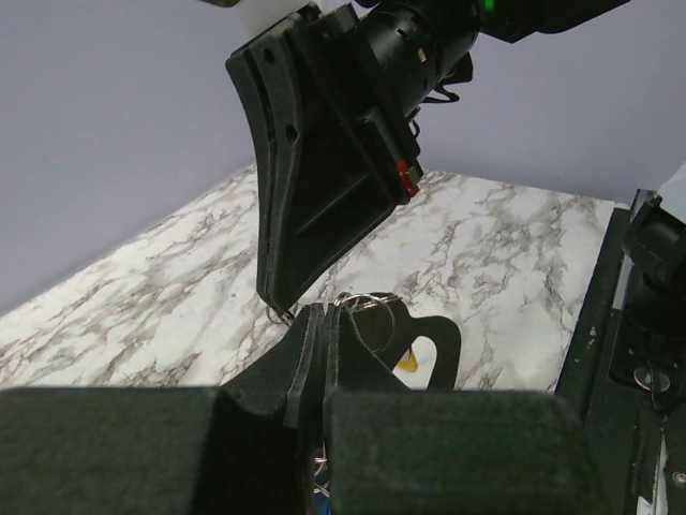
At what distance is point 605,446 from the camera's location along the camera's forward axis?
37.6cm

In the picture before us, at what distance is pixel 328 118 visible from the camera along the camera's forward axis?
0.193 metres

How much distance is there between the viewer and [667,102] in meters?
0.596

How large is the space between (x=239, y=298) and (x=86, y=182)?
0.336 metres

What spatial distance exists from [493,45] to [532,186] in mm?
252

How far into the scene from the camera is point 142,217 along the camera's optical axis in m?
0.772

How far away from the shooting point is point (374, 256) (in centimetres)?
63.0

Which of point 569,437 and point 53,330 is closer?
point 569,437

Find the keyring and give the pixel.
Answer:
[370, 308]

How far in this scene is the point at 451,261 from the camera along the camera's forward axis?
1.978 ft

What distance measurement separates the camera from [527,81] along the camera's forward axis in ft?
2.222

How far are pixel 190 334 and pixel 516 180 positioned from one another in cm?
62.3

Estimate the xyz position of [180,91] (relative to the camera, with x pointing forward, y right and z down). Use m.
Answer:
(0.765, -0.305, -0.314)

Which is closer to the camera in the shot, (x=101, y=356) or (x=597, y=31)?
(x=101, y=356)

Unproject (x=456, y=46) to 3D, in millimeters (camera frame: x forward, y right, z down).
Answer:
(238, 63, -123)

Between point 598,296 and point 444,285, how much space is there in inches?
7.44

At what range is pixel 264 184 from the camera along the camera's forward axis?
0.679 ft

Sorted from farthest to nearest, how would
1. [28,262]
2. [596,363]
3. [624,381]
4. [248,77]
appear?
1. [28,262]
2. [596,363]
3. [624,381]
4. [248,77]
